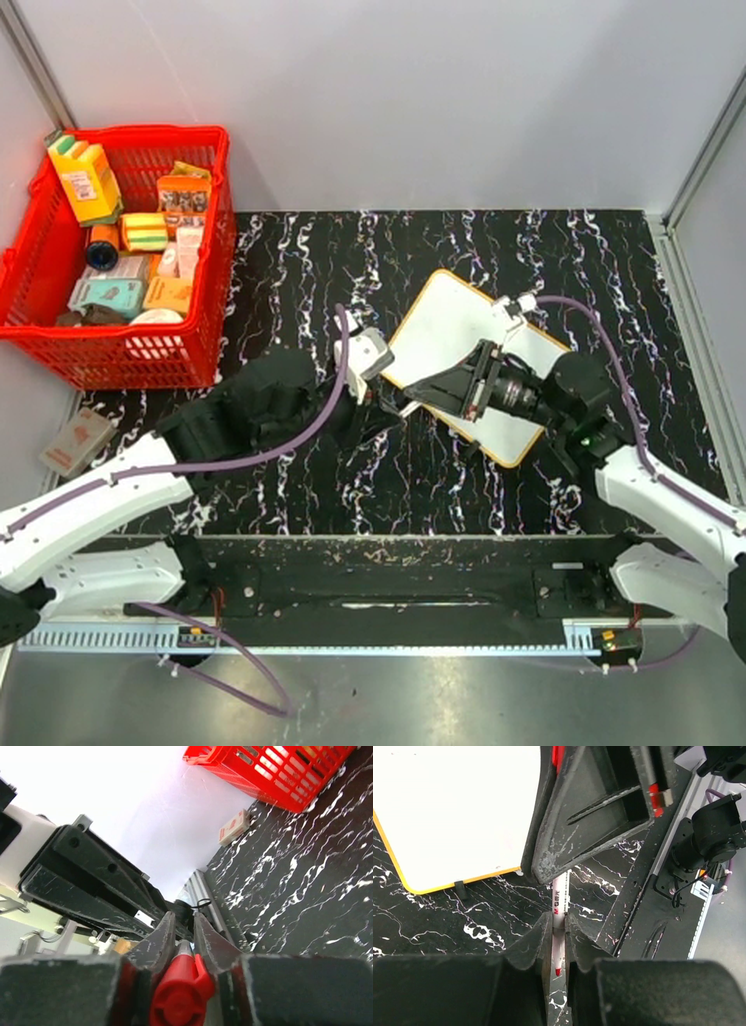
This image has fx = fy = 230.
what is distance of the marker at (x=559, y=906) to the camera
~5.4 inches
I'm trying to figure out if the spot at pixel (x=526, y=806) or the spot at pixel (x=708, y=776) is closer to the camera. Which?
The spot at pixel (x=526, y=806)
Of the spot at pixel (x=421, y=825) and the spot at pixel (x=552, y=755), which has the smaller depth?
The spot at pixel (x=552, y=755)
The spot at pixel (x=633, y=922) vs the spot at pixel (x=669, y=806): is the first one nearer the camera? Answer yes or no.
Yes
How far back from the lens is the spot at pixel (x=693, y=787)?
~21.5 inches
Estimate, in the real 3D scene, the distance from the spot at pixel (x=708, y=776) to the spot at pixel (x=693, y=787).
~2.7 inches
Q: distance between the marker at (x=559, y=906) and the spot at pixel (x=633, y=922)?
~12.3 inches
